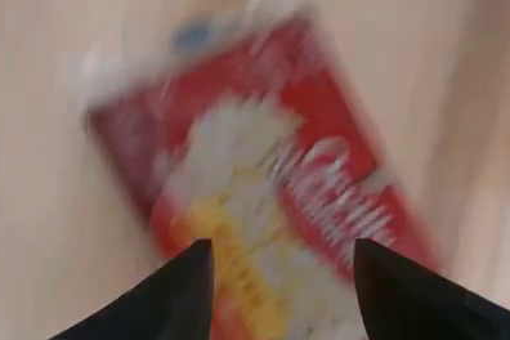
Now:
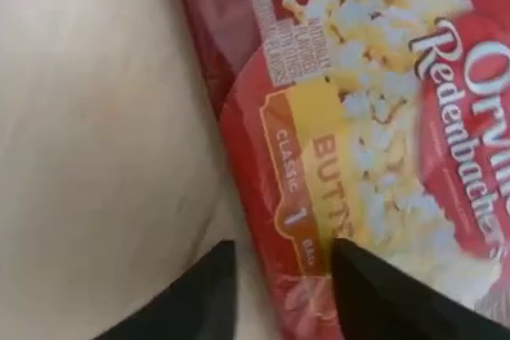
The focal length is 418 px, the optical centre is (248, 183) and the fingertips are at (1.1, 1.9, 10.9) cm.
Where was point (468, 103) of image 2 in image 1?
[316, 187]
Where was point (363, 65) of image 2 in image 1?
[233, 181]
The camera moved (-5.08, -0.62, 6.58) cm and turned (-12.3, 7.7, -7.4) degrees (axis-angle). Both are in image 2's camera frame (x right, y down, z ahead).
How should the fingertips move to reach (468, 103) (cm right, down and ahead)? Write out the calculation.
In image 1: (316, 187)
Lens distortion: small
With the camera's turn undone = (316, 187) rotated by (12.3, -7.7, 7.4) degrees = (265, 102)
Disparity in x = 265 - 468 = -203 px
Pixels from centre = 265 - 248 = 17 px
Depth = (focal length × move right - pixels from centre × move ahead) / disparity = (418 × (-5.08) - 17 × 6.58) / (-203) = (-2123.44 - 111.86) / (-203) = -2235.3 / (-203) = 11.0 cm
Right of the camera = (x - centre x) × depth / focal length = (468 - 248) × 11.0 / 418 = 5.8 cm
Down from the camera = (y - centre y) × depth / focal length = (103 - 183) × 11.0 / 418 = -2.1 cm
From the fingertips = (right, down, depth) - fingertips = (5.8, -2.1, 11.0) - (1.1, 1.9, 10.9) = (4.7, -4.0, 0.1) cm
Between the fingers? no
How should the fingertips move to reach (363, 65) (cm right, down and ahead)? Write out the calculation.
In image 1: (233, 181)
Lens distortion: small
With the camera's turn undone = (233, 181) rotated by (12.3, -7.7, 7.4) degrees = (181, 83)
Disparity in x = 181 - 363 = -182 px
Pixels from centre = 181 - 248 = -67 px
Depth = (focal length × move right - pixels from centre × move ahead) / disparity = (418 × (-5.08) - (-67) × 6.58) / (-182) = (-2123.44 - (-440.86)) / (-182) = -1682.58 / (-182) = 9.2 cm
Right of the camera = (x - centre x) × depth / focal length = (363 - 248) × 9.2 / 418 = 2.5 cm
Down from the camera = (y - centre y) × depth / focal length = (65 - 183) × 9.2 / 418 = -2.6 cm
From the fingertips = (right, down, depth) - fingertips = (2.5, -2.6, 9.2) - (1.1, 1.9, 10.9) = (1.4, -4.5, -1.7) cm
Between the fingers? no
